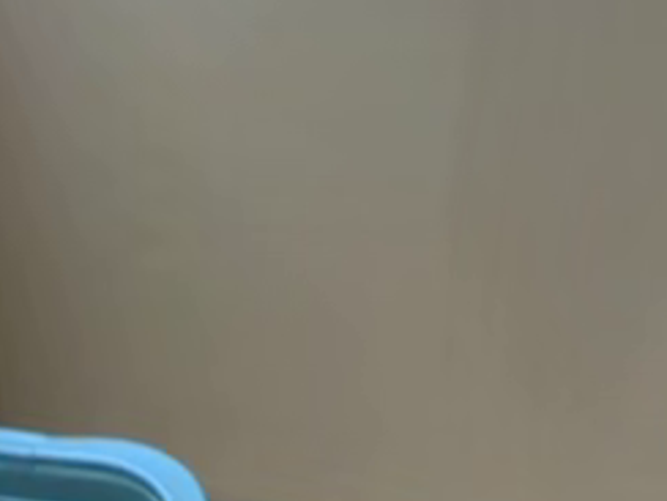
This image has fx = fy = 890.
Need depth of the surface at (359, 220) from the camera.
about 26.1 in

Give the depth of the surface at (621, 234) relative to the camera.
about 23.4 in

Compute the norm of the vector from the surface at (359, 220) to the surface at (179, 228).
about 6.0 in

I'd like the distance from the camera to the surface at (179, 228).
about 28.4 in

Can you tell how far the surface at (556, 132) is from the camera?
about 22.9 in

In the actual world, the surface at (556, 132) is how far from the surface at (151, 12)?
about 11.8 in

